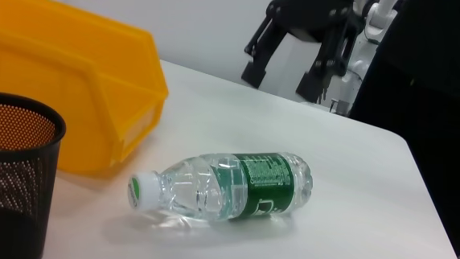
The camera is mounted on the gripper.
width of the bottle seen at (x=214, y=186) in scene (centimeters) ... 5.9
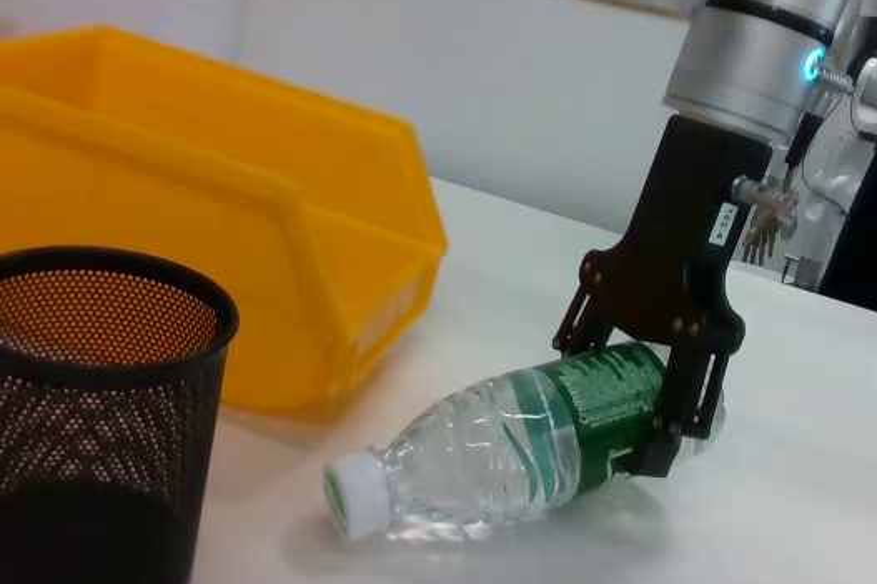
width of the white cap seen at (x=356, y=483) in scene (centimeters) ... 2.2
